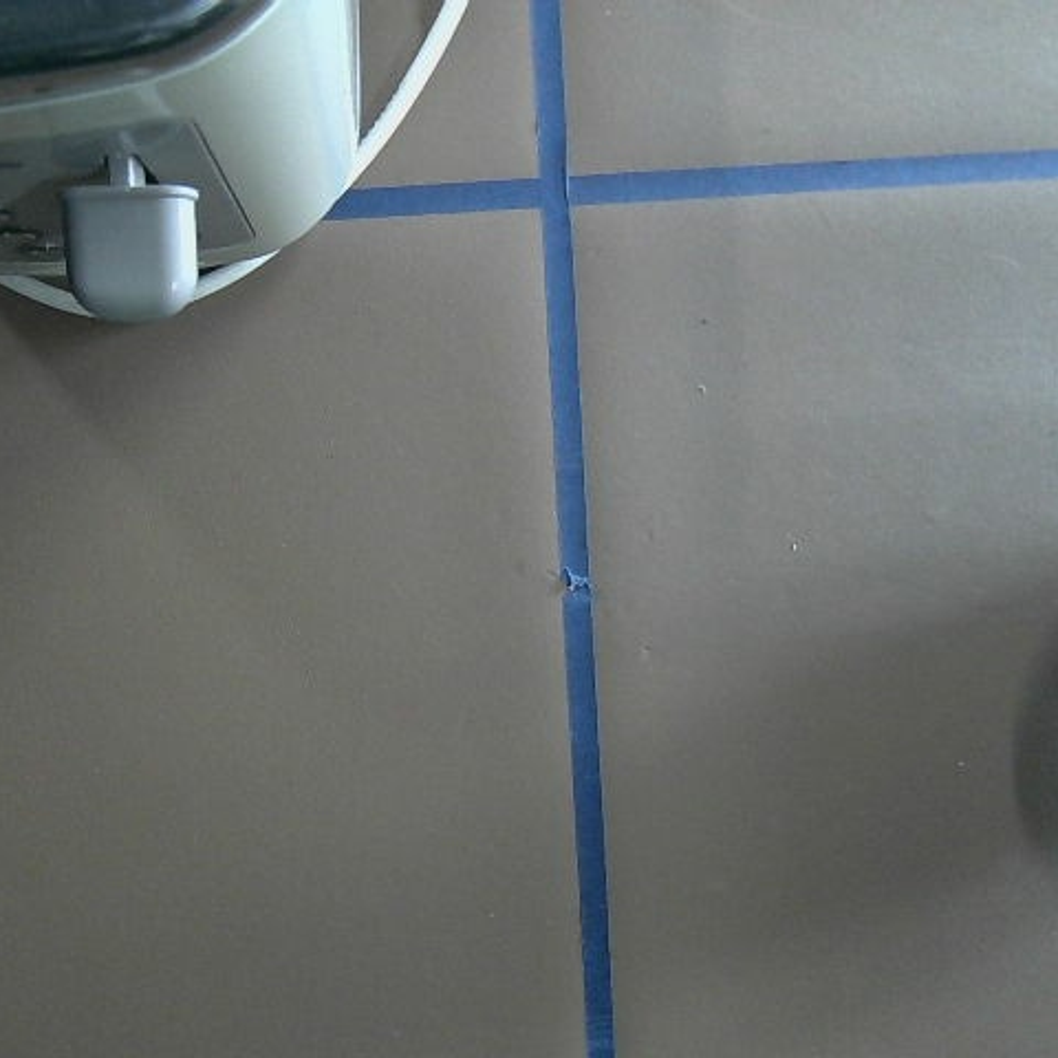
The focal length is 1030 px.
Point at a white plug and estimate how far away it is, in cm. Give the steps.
Location: (128, 230)
Edge pixels: (130, 157), (130, 320)
Size in pixels = 320 - 157 = 163 px
Real size: about 3.3 cm
Distance from the camera = focal length * real size / size in pixels = 1030 * 3.3 / 163 = 20.9 cm
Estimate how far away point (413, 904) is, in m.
0.364
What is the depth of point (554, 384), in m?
0.355
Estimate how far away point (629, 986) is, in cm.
36.8
